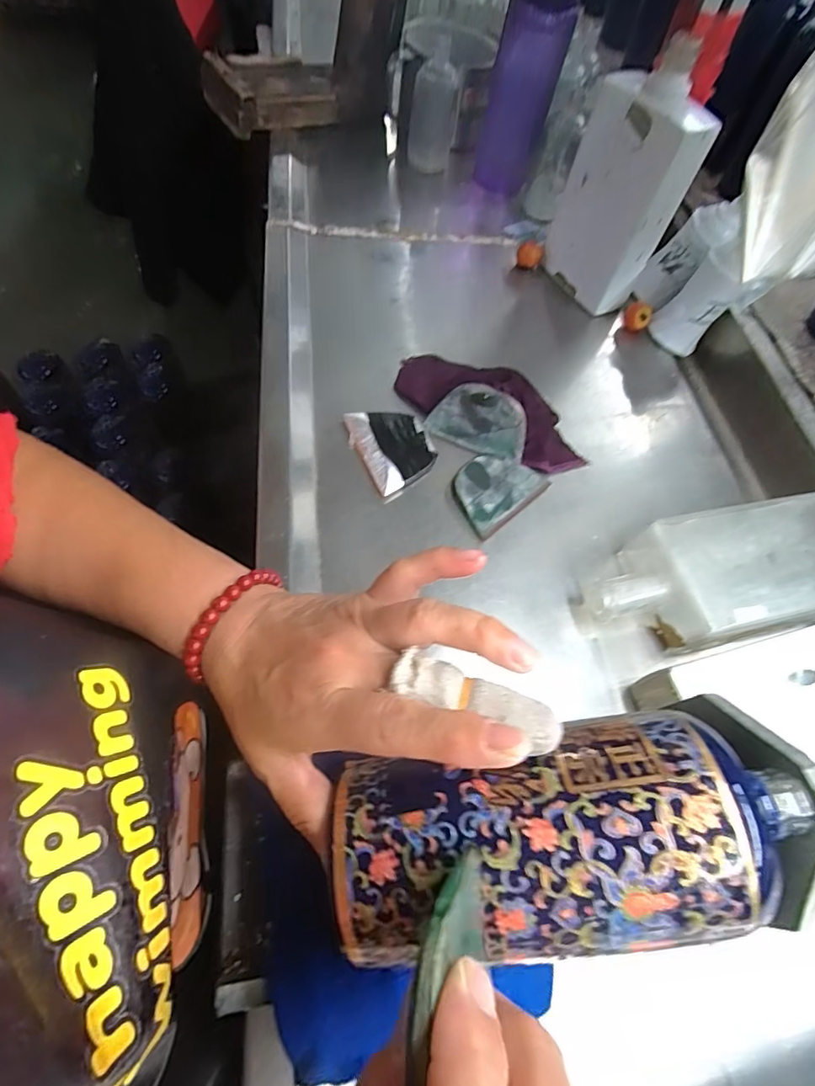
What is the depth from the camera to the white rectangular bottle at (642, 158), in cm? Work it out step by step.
Opposite edges: (697, 42), (563, 285)
True size across the line of sight ≈ 27.3 cm
Size in the image = sqrt((697 - 563)^2 + (285 - 42)^2) = 277 px
Focal length ≈ 510 px
Depth = focal length * true size / size in the image = 510 * 27.3 / 277 = 50.3 cm
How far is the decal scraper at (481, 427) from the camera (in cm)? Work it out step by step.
Opposite edges: (426, 416), (522, 456)
True size across the line of sight ≈ 8.9 cm
Size in the image = sqrt((522 - 426)^2 + (456 - 416)^2) = 104 px
Depth = focal length * true size / size in the image = 510 * 8.9 / 104 = 43.6 cm
